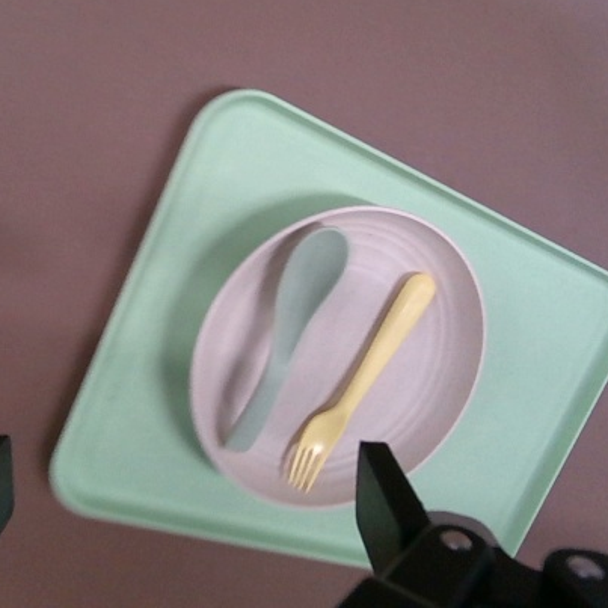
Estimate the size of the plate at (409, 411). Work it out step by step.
True size ≈ 19.6 cm
Edge pixels: (248, 491), (428, 221)
Apparent size = √((428 - 248)² + (491 - 221)²) = 324 px
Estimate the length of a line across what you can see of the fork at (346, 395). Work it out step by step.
True size ≈ 15.7 cm
Edge pixels: (290, 483), (425, 273)
Apparent size = √((425 - 290)² + (483 - 273)²) = 250 px
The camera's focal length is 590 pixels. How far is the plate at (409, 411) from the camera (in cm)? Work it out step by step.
Depth = focal length · true size / apparent size = 590 · 19.6 / 324 = 35.7 cm
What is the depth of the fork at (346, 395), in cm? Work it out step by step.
Depth = focal length · true size / apparent size = 590 · 15.7 / 250 = 37.1 cm
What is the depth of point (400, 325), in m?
0.36
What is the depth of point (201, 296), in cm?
34.0
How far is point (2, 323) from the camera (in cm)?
31.3
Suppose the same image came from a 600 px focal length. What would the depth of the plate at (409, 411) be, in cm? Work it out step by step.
Depth = focal length · true size / apparent size = 600 · 19.6 / 324 = 36.3 cm
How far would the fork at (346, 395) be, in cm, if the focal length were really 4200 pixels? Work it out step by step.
Depth = focal length · true size / apparent size = 4200 · 15.7 / 250 = 263.8 cm
